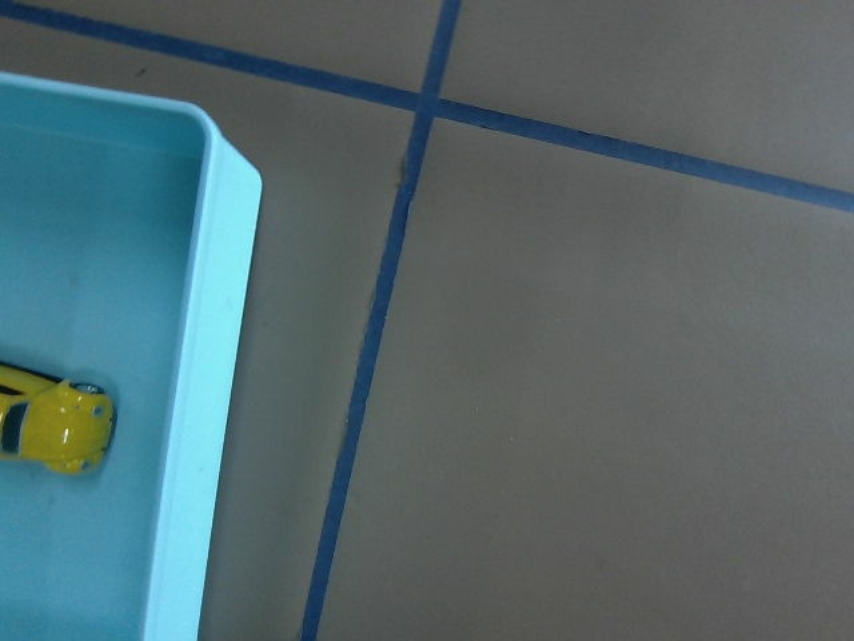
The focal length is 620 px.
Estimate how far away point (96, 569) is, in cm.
36.9
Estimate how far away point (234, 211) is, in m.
0.303
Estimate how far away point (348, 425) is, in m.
0.363
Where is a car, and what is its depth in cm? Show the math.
Location: (58, 421)
Edges: (41, 461), (61, 378)
Size in the image = √((61 − 41)² + (461 − 378)²) = 85 px
Physical size ≈ 4.6 cm
Depth = focal length × physical size ÷ size in the image = 620 × 4.6 ÷ 85 = 33.6 cm
